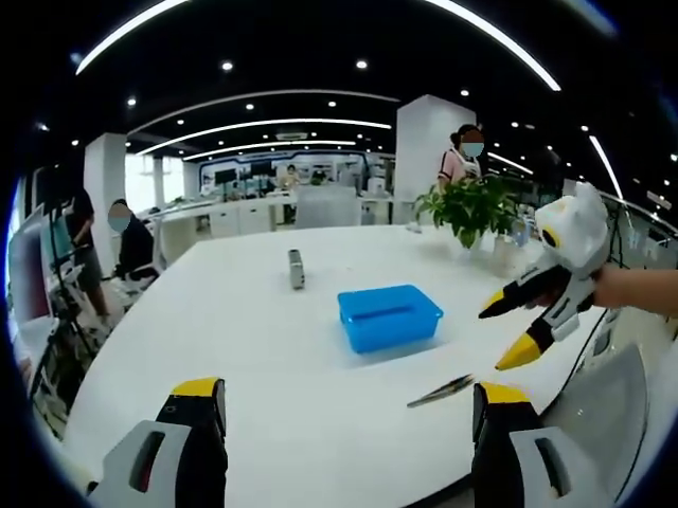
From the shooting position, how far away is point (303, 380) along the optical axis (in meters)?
0.301

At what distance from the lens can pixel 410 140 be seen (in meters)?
3.203

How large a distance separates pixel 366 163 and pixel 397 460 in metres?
5.374

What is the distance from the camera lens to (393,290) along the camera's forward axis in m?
0.455

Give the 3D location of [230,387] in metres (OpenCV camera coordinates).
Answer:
(-0.182, 0.169, 0.270)

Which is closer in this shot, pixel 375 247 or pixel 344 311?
pixel 344 311

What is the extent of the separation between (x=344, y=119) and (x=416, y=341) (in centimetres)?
507.7

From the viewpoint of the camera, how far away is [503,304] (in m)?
0.235

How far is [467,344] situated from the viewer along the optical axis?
36.6 cm

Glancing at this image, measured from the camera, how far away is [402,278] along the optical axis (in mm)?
617

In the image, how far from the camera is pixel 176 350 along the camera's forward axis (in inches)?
12.42

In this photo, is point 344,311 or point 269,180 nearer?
point 344,311

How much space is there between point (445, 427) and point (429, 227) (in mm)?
1207

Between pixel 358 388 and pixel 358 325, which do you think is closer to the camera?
pixel 358 388

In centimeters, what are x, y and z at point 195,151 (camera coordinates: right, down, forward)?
(-402.3, -320.6, 406.0)

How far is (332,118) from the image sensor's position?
3.908 meters

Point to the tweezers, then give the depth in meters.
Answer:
(441, 391), 0.277 meters

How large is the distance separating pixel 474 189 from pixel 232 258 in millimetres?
902

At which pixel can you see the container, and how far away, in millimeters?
[389,314], 458 millimeters
